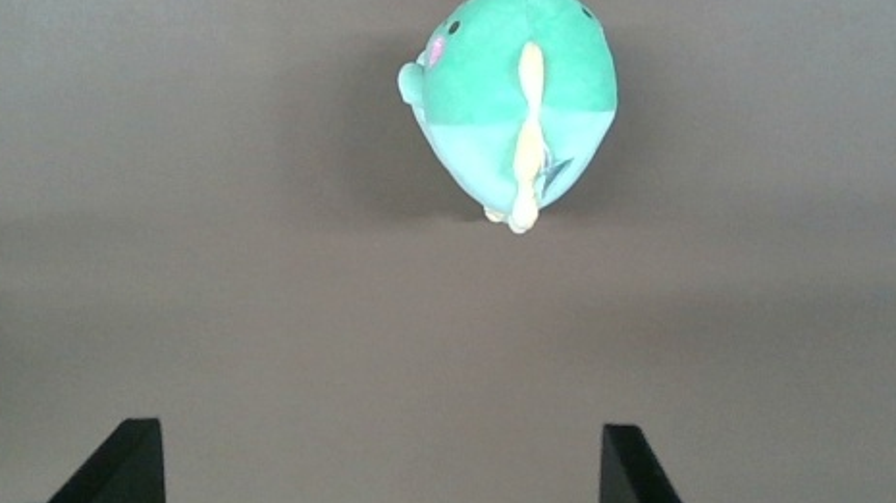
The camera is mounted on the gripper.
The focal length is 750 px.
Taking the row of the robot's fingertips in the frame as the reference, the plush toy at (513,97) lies above it.
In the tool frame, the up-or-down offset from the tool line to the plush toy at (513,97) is 7 cm up.
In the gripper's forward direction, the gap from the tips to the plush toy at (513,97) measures 21 cm.
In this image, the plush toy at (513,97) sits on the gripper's right.
